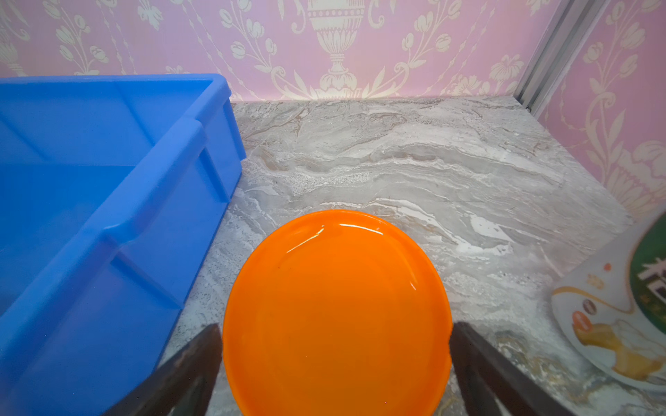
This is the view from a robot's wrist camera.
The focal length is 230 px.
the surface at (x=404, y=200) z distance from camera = 241 mm
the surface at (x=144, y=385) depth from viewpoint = 66 mm
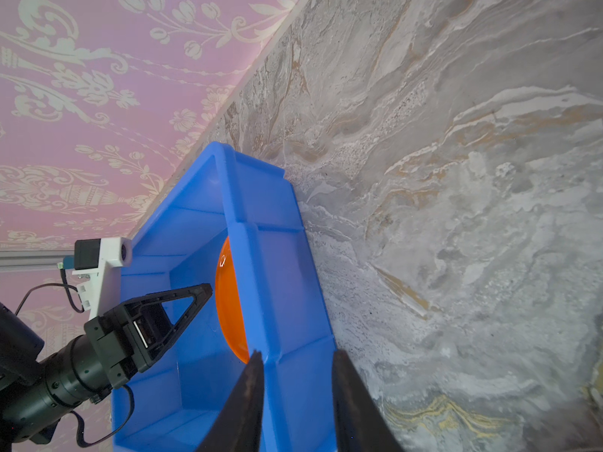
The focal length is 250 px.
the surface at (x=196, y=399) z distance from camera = 388 mm
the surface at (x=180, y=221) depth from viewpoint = 309 mm
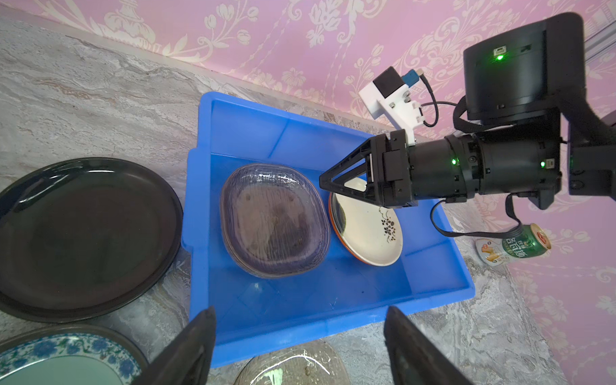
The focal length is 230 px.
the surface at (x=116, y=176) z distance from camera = 244 mm
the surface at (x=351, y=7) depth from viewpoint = 381 mm
